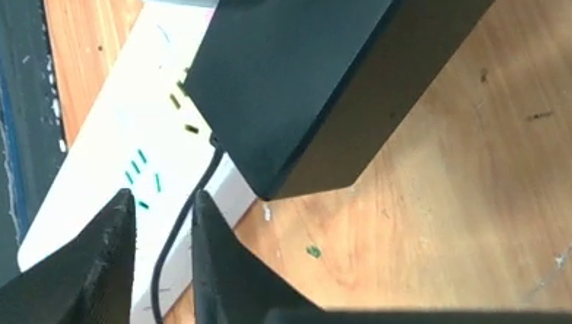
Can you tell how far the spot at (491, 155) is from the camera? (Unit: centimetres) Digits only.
18.4
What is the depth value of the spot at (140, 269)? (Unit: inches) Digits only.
9.7
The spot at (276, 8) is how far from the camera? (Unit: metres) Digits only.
0.127
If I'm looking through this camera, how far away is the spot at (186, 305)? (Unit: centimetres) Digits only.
27.4
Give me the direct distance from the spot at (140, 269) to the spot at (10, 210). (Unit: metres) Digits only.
0.185
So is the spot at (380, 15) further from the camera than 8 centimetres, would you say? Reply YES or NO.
YES
